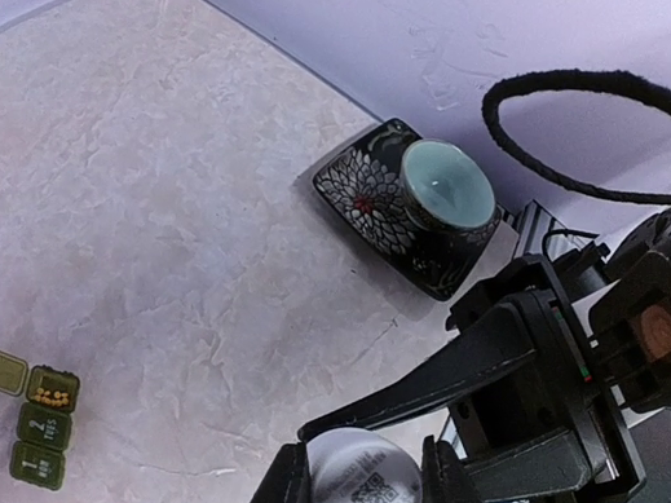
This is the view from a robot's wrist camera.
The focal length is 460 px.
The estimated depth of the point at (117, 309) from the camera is 353 mm.
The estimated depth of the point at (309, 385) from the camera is 384 mm.
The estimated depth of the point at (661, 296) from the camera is 82 mm.
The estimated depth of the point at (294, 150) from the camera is 515 mm.
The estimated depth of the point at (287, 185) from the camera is 487 mm.
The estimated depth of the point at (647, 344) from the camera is 90 mm.
